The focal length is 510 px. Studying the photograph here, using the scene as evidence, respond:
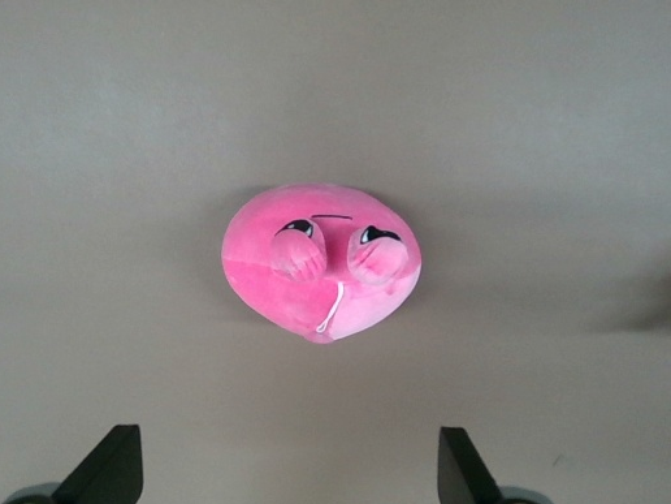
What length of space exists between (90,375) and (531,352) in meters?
0.524

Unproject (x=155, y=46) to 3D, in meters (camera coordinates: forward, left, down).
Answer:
(0.517, 0.186, -0.212)

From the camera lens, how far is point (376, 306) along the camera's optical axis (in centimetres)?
45.1

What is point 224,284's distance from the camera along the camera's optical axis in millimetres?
567

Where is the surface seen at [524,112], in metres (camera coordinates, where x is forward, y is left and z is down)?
(0.558, -0.206, -0.152)

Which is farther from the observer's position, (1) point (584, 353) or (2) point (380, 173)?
(1) point (584, 353)

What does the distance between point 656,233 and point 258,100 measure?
48.0 cm

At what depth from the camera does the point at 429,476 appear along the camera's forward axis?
629mm

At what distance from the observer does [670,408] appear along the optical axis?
636mm

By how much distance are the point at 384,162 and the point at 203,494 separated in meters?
0.458

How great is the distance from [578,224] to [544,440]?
273 millimetres

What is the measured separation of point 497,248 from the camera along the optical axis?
584 millimetres

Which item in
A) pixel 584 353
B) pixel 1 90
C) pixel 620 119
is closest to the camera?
pixel 1 90

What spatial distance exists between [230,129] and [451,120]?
23.9 cm

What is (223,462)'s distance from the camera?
60.7 centimetres

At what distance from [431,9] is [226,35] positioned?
214 mm

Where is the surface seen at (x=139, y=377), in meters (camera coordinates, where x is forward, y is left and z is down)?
(0.580, 0.230, 0.147)

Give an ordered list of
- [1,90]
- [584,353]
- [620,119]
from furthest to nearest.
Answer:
[584,353] > [620,119] > [1,90]

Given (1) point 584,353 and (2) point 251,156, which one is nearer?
(2) point 251,156

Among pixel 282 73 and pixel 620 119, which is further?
pixel 620 119

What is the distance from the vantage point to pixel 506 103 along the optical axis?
55.5 centimetres

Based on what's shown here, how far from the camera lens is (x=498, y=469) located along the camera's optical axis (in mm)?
634

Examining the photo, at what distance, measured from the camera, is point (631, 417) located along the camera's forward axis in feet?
2.082
